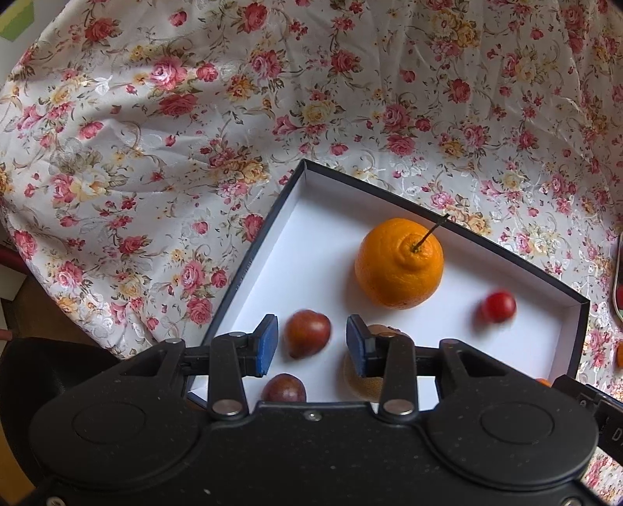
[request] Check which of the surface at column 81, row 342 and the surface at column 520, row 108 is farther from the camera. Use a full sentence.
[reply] Of the surface at column 81, row 342 and the surface at column 520, row 108, the camera is farther from the surface at column 81, row 342.
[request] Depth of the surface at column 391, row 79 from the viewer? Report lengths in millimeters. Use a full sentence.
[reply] The surface at column 391, row 79 appears at a camera distance of 236 mm.
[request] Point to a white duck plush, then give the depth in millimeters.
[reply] I don't see any white duck plush in this image.
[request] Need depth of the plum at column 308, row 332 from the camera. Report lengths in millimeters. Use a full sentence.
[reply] Measured from the camera, the plum at column 308, row 332 is 207 mm away.
